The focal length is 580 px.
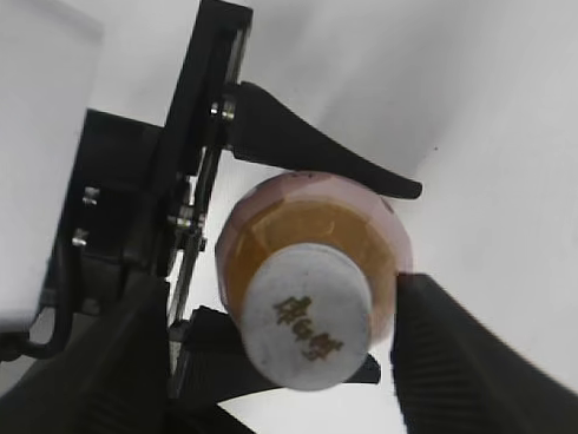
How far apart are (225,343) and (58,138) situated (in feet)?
0.307

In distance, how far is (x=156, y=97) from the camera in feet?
1.073

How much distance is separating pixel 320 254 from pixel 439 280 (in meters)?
0.237

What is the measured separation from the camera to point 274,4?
311mm

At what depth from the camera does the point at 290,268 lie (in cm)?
12.6

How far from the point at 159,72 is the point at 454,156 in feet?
0.569

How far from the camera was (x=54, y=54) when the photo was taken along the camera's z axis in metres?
0.115

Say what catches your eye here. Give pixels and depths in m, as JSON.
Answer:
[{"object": "cap", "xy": [308, 314], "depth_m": 0.124}]

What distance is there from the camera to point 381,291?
169 mm

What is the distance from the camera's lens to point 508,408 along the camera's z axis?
0.074 meters

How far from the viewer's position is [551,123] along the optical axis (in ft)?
1.048

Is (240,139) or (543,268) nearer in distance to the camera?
(240,139)

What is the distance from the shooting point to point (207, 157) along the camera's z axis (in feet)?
0.630

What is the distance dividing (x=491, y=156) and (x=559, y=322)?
0.358 ft

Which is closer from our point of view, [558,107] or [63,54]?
[63,54]

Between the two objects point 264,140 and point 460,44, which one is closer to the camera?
point 264,140

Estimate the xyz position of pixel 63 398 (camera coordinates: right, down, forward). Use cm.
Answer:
(-3.0, 2.4, 7.7)

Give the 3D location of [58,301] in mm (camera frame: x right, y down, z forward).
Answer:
(-69, 25, 174)
